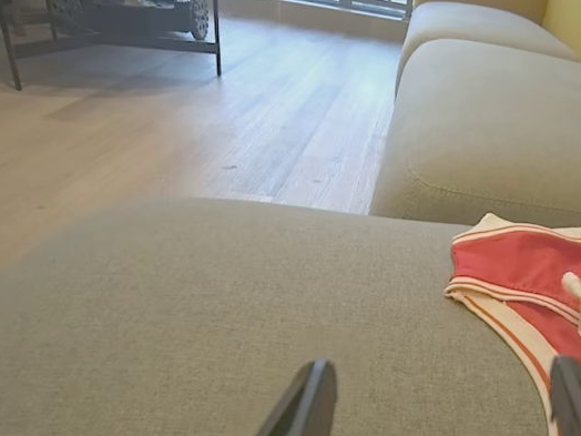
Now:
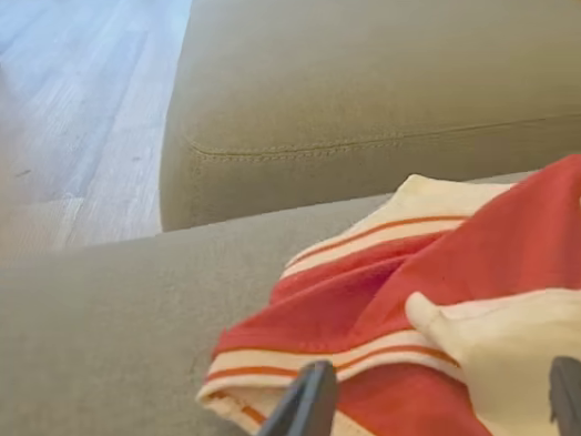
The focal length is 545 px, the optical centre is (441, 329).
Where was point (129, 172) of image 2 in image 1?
[309, 188]
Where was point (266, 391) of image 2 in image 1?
[499, 290]
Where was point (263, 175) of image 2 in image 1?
[458, 208]
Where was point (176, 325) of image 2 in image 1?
[442, 257]
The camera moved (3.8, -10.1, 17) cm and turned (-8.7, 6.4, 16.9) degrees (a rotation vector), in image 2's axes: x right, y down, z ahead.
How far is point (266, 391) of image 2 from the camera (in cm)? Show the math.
In image 1: (499, 290)
Lens distortion: small
Without the rotation = (499, 290) rotated by (8.7, -6.4, -16.9) degrees = (413, 200)
Shift in y = 200 - 391 = -191 px
Pixels from centre = 200 - 329 = -129 px
Depth = (focal length * move down - pixels from centre * move ahead) / shift = (545 * (-10.1) - (-129) * 17) / (-191) = (-5504.5 - (-2193)) / (-191) = -3311.5 / (-191) = 17.3 cm
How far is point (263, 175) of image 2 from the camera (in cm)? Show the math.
In image 1: (458, 208)
Lens distortion: small
Without the rotation = (458, 208) rotated by (8.7, -6.4, -16.9) degrees = (347, 127)
Shift in x = 347 - 263 = 84 px
Pixels from centre = 347 - 441 = -94 px
Depth = (focal length * move right - pixels from centre * move ahead) / shift = (545 * 3.8 - (-94) * 17) / 84 = (2071 - (-1598)) / 84 = 3669 / 84 = 43.7 cm
